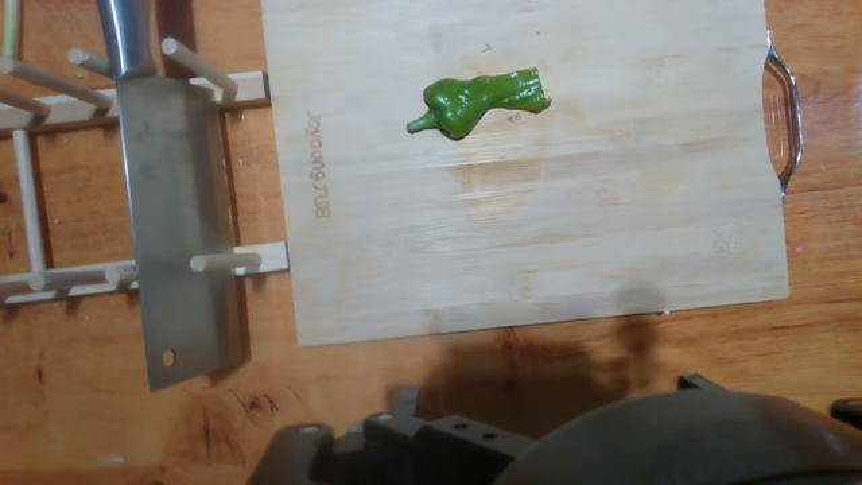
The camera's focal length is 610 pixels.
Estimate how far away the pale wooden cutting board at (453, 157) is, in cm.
40.7
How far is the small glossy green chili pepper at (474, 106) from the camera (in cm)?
39.6
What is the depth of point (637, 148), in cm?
40.8
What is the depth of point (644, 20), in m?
0.41
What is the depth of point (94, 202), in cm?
42.8
